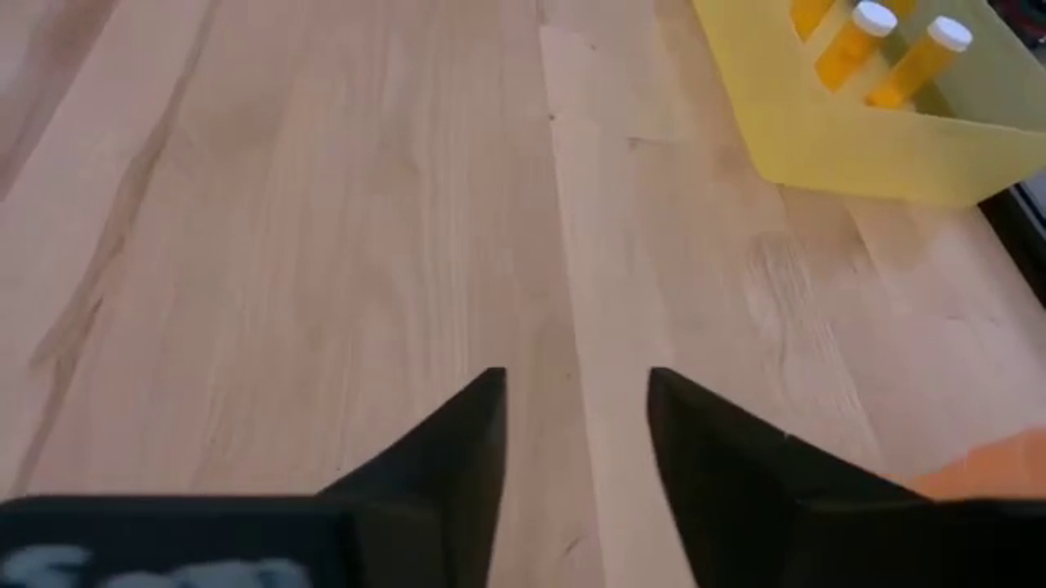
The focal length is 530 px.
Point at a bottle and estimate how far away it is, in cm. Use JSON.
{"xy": [870, 25], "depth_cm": 32.5}
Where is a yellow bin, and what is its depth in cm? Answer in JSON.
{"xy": [829, 144], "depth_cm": 29.0}
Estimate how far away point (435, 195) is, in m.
0.26
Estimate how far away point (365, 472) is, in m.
0.06
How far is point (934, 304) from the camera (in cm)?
29.8
